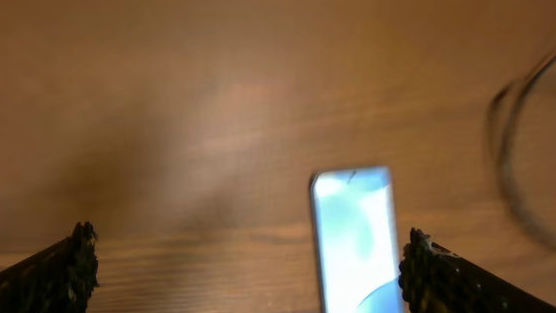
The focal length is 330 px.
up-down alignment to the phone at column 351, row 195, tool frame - Down by 10.3 centimetres.
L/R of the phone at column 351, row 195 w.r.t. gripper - Right.
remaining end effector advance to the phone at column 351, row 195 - 16.9 centimetres.
